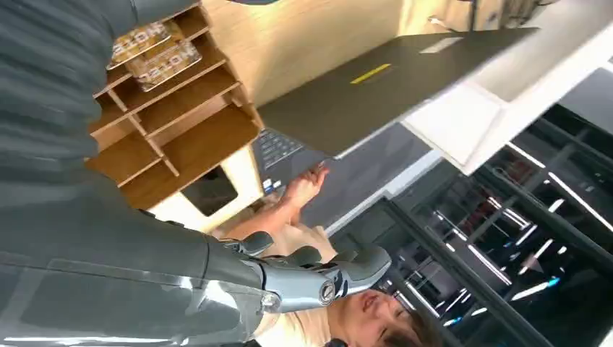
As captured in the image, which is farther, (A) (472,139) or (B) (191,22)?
(A) (472,139)

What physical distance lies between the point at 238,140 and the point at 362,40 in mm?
369

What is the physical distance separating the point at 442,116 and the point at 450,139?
0.194 feet

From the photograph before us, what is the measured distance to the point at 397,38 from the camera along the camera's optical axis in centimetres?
62.0

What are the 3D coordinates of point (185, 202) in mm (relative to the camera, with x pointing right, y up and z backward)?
(-216, -47, -556)

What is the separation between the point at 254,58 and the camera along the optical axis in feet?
1.543

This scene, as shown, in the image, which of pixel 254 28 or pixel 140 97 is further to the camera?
pixel 254 28

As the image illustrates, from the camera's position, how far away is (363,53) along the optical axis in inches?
23.99

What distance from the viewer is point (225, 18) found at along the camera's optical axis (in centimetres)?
40.4

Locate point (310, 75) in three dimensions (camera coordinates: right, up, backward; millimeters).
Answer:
(6, 181, -565)

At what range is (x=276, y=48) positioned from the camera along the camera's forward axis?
0.482 m

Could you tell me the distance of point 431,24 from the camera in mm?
683

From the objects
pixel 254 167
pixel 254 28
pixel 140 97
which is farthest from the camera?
pixel 254 167

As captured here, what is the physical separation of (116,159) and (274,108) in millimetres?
259

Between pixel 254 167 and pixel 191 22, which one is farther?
pixel 254 167

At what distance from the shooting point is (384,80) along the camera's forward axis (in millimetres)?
452

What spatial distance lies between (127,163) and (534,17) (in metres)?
1.103

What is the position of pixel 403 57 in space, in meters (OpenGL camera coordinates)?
(0.159, 0.194, -0.512)

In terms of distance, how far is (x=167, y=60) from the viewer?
10.73 inches

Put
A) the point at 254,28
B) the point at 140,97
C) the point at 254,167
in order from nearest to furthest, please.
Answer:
1. the point at 140,97
2. the point at 254,28
3. the point at 254,167

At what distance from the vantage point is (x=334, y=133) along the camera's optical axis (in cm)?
36.1

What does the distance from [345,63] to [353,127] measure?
0.283m

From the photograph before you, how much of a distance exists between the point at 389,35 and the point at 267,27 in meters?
0.287
